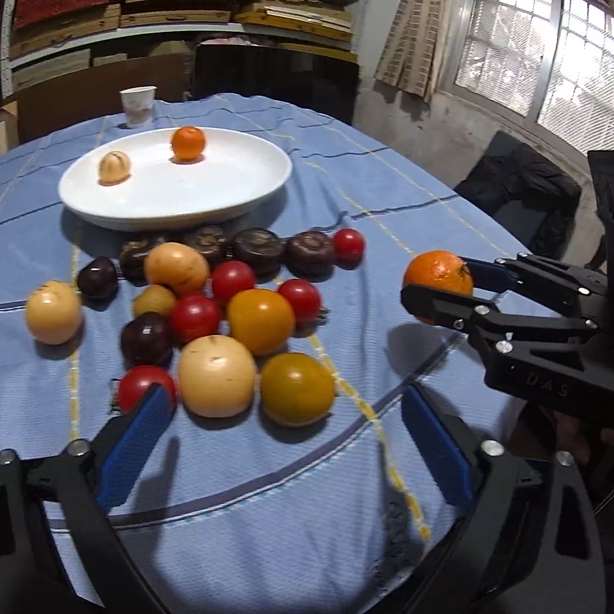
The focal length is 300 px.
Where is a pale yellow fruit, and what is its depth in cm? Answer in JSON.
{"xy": [217, 376], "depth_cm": 13.0}
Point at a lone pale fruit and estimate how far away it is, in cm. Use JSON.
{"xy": [54, 312], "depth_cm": 13.7}
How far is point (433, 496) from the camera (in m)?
0.117
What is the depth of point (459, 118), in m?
1.086
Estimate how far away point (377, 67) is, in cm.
125.0
